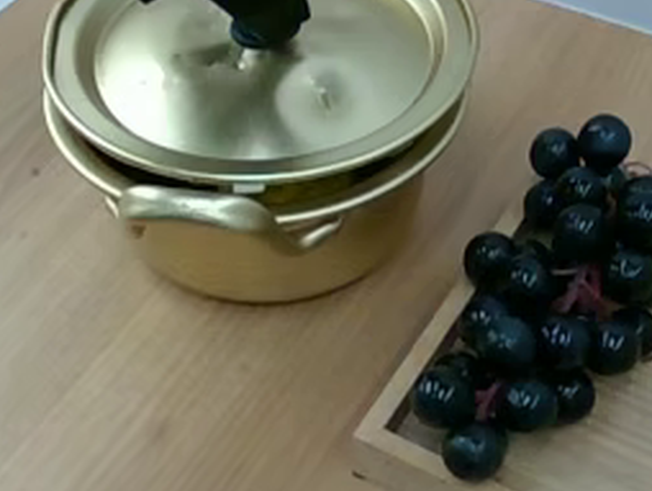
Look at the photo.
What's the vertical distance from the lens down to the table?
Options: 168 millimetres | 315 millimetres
315 millimetres
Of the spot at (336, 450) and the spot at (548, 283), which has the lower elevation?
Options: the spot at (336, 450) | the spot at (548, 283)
the spot at (336, 450)
